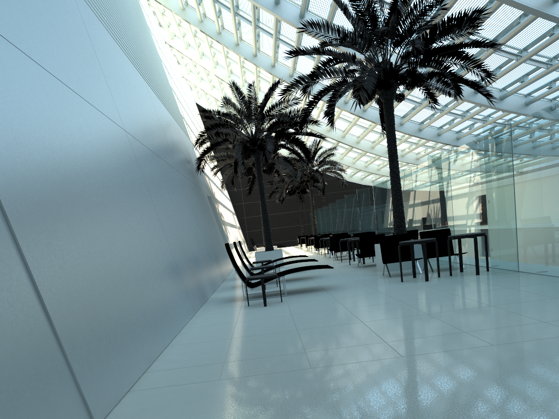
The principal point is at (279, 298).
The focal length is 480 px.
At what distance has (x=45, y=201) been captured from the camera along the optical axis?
386cm

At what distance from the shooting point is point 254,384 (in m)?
3.95

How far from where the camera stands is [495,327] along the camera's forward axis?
4.90 m

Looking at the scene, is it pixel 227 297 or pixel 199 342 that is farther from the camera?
pixel 227 297

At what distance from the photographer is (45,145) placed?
4.28 metres

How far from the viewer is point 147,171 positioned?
863 cm

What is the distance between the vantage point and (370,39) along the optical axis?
10.5 metres

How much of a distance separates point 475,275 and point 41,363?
7903 millimetres

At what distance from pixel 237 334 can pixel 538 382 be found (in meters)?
3.67

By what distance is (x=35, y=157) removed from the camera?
397 centimetres

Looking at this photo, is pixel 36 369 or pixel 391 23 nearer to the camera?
pixel 36 369

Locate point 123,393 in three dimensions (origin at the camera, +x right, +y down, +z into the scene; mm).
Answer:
(-1334, 811, 4058)

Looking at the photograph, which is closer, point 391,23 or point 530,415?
point 530,415

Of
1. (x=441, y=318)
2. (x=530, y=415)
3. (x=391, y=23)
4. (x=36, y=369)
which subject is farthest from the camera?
(x=391, y=23)

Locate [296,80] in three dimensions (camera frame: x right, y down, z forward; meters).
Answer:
(0.40, -5.19, 11.35)

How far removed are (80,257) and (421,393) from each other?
9.99ft

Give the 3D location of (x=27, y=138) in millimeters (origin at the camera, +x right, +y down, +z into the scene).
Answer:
(-2089, -1318, 3938)

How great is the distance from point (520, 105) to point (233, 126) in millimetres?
10303

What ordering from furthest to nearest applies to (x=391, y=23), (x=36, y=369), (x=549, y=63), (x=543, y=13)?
(x=549, y=63) → (x=543, y=13) → (x=391, y=23) → (x=36, y=369)

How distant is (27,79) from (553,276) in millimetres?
7718

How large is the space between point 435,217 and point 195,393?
9129mm

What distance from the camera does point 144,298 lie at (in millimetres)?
5661

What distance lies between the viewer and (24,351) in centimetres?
287
